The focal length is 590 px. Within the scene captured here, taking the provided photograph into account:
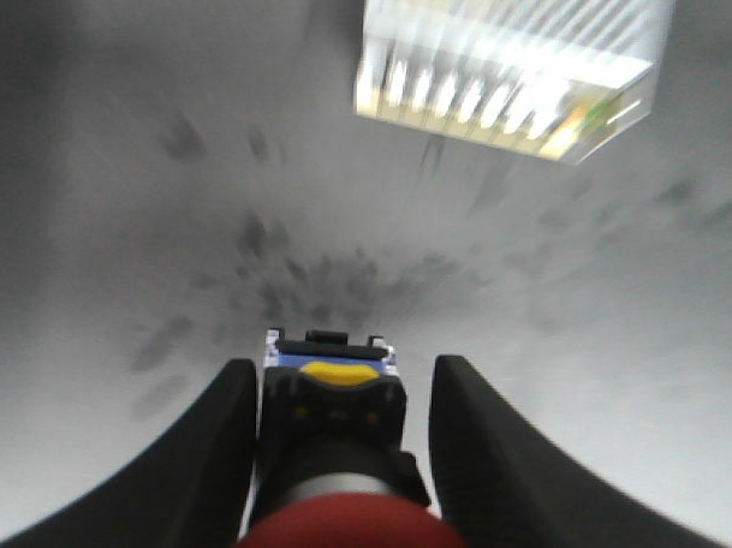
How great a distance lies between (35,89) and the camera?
9.70 inches

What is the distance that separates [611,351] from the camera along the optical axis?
0.764 feet

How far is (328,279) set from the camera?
0.773 ft

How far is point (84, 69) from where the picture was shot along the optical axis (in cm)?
24.8

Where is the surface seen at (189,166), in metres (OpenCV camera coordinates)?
(-0.073, -0.044, 0.242)

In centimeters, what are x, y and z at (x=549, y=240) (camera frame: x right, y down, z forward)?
(7.3, -1.3, 23.9)

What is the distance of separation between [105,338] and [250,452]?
147 millimetres

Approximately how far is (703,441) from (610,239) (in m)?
0.082

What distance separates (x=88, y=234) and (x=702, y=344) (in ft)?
0.800

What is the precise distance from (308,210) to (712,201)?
161 mm

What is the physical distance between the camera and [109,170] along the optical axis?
9.50 inches

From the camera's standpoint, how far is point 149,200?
24.0 cm

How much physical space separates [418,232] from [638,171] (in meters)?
0.092

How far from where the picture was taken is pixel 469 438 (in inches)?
3.73

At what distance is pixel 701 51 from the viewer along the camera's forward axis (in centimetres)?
25.2

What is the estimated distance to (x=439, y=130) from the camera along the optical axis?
9.60 inches

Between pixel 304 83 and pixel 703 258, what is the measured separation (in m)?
0.175

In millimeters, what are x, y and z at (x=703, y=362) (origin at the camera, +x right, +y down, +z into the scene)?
(128, 33, 233)
